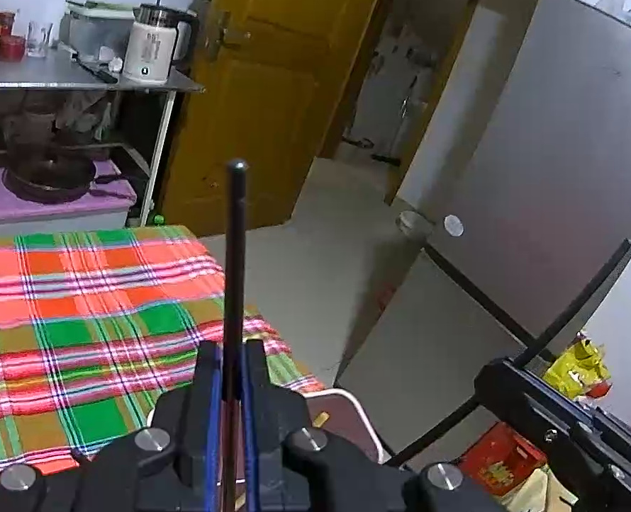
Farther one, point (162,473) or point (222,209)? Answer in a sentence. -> Point (222,209) is farther.
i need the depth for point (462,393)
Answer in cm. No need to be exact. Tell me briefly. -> 113 cm, roughly.
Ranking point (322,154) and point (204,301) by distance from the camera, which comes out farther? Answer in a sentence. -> Point (322,154) lies farther out.
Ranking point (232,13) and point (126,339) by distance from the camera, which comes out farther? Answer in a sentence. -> That's point (232,13).
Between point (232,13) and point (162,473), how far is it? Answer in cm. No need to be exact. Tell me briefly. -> Close to 152 cm.
